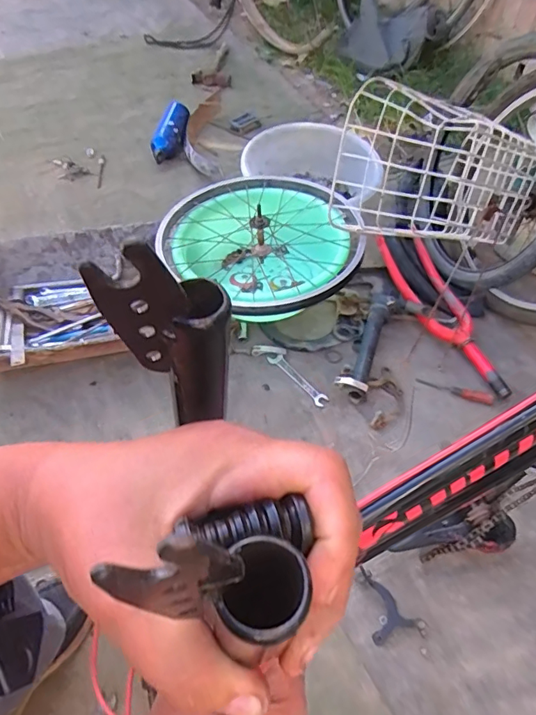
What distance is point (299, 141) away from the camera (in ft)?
3.979

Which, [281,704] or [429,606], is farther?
[429,606]

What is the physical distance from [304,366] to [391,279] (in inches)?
11.77

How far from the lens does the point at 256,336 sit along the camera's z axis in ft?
3.306

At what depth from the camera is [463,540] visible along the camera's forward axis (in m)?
0.735

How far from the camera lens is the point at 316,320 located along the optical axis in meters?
1.046

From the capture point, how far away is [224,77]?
1565mm

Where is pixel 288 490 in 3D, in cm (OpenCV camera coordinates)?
(0.7, 4.6, 17.0)

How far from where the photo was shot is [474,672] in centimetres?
69.1

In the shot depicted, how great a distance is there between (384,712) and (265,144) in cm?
113.0

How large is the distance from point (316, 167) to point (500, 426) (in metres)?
1.046

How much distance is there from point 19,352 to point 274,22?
140.6 cm

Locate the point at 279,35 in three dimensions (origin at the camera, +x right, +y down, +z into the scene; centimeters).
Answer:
(3.6, -103.9, 159.9)

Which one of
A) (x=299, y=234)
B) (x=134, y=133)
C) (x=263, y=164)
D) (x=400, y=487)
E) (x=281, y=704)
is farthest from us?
(x=134, y=133)

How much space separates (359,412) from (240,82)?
44.52 inches

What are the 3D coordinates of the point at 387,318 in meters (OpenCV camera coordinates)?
(0.247, -0.080, 1.020)

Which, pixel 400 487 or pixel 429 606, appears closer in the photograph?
pixel 400 487

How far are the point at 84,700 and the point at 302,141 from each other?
1.179m

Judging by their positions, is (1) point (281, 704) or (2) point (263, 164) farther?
(2) point (263, 164)

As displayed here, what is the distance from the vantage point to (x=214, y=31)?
163.2cm

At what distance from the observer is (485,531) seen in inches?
28.61

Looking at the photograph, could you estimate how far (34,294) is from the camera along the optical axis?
3.515 feet

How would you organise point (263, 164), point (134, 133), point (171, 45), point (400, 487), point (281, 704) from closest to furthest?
point (281, 704), point (400, 487), point (263, 164), point (134, 133), point (171, 45)
